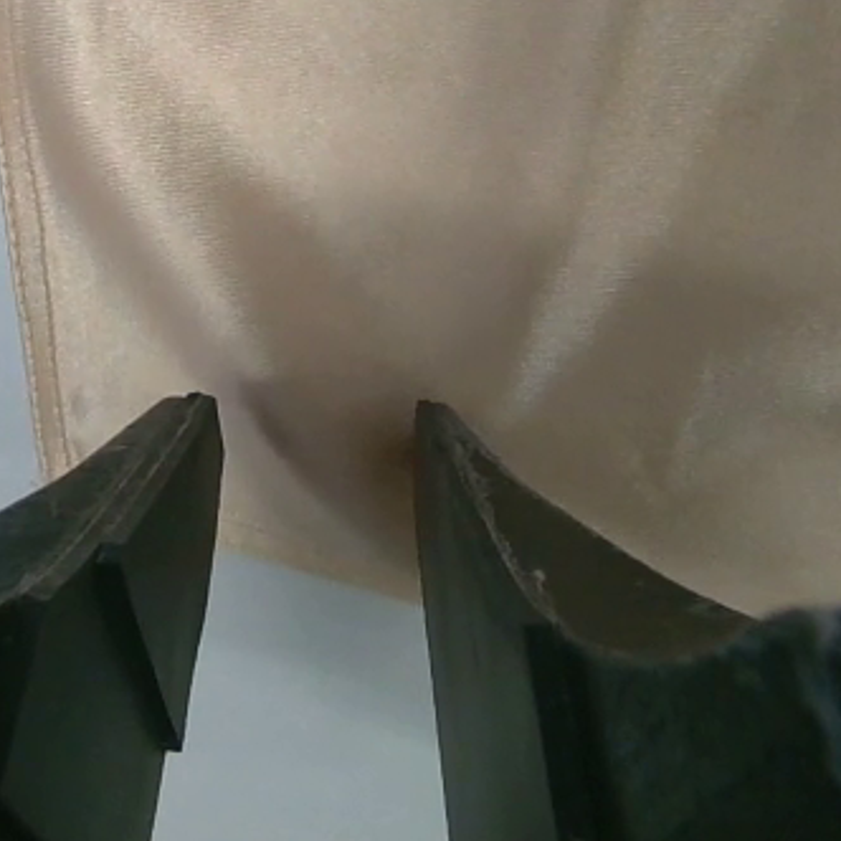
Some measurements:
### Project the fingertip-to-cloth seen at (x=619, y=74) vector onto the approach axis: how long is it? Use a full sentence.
Only counting the approach direction, the cloth seen at (x=619, y=74) is forward of the fingertip plane by 19 millimetres.

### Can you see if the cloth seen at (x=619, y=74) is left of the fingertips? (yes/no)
no

